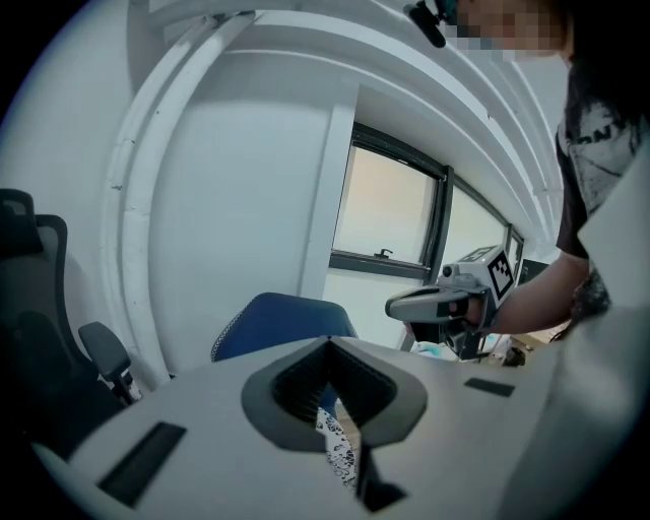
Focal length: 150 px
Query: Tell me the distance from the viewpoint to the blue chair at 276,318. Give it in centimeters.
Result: 42.1
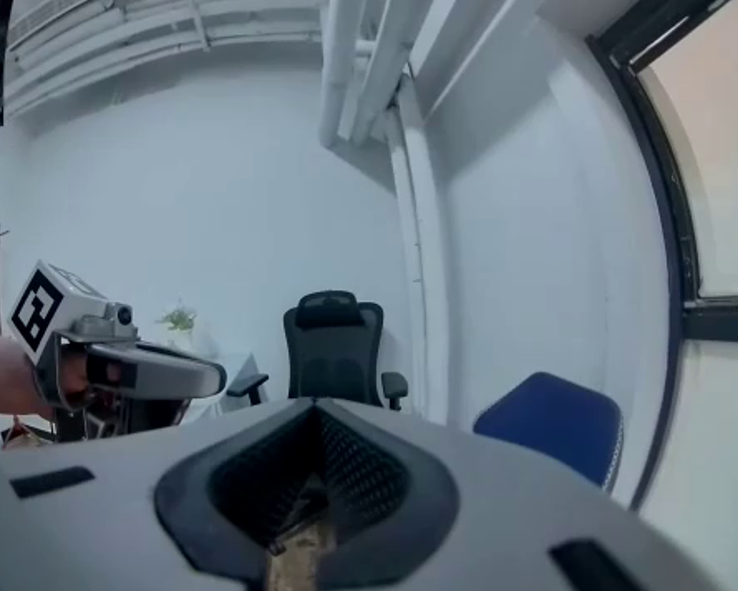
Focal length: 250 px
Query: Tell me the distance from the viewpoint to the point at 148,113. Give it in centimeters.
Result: 105.8
